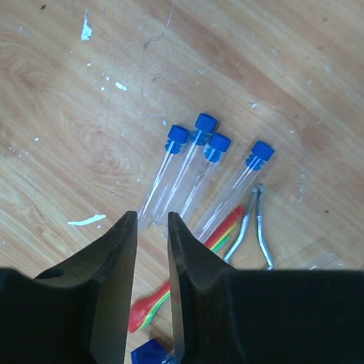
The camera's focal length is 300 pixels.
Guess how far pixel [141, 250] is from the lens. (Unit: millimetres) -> 231 mm.
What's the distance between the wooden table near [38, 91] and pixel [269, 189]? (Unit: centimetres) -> 17.7 cm.
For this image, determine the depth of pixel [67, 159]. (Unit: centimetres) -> 21.8 cm.
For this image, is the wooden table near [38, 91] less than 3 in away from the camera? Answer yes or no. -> No.
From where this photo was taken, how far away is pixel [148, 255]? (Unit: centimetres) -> 23.2 cm.
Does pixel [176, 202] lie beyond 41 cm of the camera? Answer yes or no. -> No.
